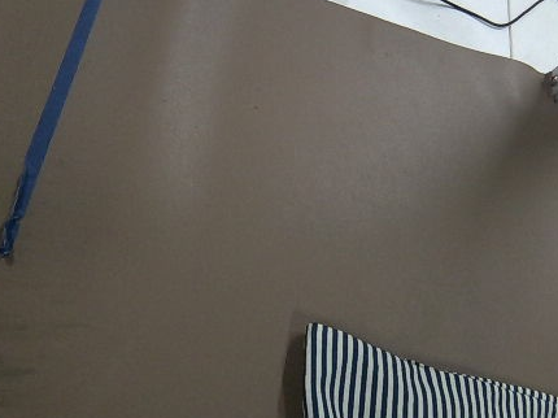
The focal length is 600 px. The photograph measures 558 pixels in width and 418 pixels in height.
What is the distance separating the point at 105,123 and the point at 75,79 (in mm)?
35

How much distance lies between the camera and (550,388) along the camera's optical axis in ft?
1.31

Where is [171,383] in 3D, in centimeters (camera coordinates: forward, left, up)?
(33.5, 5.8, -9.5)

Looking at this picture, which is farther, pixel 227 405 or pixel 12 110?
pixel 12 110

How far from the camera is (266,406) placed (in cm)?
34.4

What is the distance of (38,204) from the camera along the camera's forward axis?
1.151 ft

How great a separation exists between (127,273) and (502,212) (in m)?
0.27

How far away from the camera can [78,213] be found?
35.5 centimetres

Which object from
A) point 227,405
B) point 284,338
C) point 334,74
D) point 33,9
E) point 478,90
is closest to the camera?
point 227,405

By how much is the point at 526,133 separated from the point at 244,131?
0.775ft

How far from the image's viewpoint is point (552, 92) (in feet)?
1.64

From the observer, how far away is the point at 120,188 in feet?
1.21

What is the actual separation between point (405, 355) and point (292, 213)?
0.12 metres

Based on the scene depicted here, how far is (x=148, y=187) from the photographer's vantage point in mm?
373

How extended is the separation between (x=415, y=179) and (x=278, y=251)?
4.79 inches

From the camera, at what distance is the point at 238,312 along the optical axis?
36.0 cm

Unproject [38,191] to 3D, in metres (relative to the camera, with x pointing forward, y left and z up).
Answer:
(0.354, 0.137, 0.010)

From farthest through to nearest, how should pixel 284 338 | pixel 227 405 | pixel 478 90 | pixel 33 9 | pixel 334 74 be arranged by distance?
pixel 478 90 > pixel 334 74 > pixel 33 9 > pixel 284 338 > pixel 227 405

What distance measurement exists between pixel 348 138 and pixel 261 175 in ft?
0.24

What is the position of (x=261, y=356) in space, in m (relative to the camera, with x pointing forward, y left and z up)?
(0.354, 0.010, -0.085)

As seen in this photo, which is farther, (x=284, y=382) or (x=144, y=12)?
(x=144, y=12)

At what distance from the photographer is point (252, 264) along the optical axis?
37.4 cm
